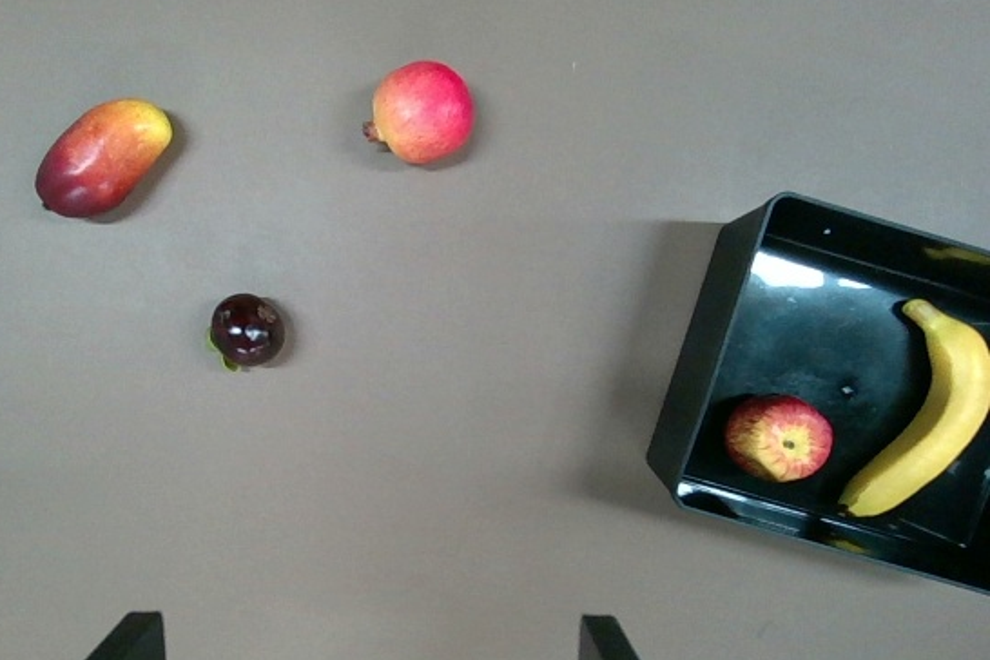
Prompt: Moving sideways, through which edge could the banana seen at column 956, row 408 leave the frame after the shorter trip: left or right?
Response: Right.

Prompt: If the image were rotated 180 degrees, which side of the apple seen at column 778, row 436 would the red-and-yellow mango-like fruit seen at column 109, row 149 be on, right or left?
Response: Right.

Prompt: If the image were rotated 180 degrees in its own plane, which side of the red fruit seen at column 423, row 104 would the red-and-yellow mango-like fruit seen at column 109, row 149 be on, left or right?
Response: Right.

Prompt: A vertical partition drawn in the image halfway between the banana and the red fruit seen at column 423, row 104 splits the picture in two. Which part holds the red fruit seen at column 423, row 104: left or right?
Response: Left.

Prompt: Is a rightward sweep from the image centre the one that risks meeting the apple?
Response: Yes.

